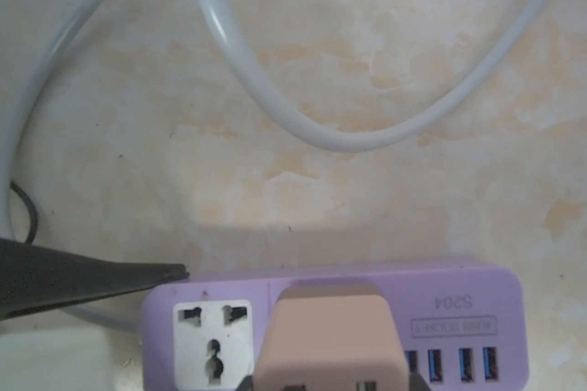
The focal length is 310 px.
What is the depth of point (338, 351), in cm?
8.1
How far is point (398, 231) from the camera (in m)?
0.15
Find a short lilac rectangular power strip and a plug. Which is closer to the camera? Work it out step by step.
Short lilac rectangular power strip: at (456, 304), depth ≈ 12.0 cm
Plug: at (331, 350), depth ≈ 8.1 cm
Compare the depths: 8.1 < 12.0
Answer: plug
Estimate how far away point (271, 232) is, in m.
0.16
